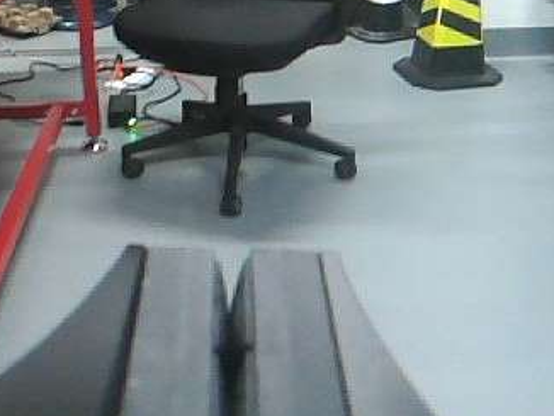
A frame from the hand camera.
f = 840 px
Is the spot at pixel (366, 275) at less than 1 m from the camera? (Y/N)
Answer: N
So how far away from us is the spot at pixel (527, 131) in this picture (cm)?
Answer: 258.4 cm
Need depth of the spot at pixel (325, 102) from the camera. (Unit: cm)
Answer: 279.2 cm
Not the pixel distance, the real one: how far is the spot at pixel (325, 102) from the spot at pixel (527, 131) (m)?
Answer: 0.635 m
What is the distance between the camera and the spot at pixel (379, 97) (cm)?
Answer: 284.1 cm
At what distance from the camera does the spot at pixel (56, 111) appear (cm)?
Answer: 233.1 cm
